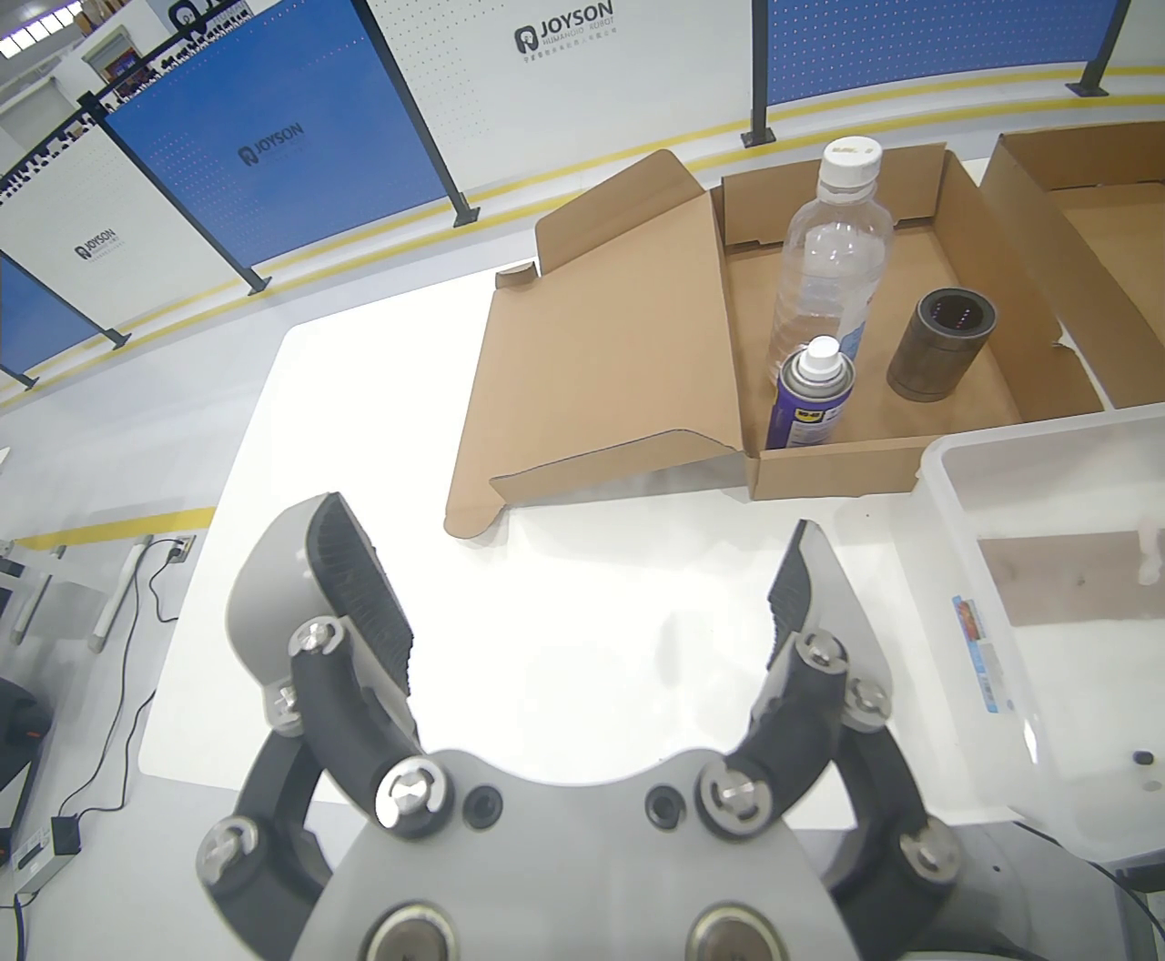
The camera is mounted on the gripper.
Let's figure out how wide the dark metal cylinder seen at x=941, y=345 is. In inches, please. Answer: The dark metal cylinder seen at x=941, y=345: about 2.0 inches.
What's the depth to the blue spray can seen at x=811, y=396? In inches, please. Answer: Close to 10.4 inches.
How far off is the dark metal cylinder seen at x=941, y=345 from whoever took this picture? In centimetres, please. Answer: Around 28.7 centimetres.
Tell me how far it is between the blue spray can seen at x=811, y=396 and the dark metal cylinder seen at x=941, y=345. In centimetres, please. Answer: ~11.8 centimetres
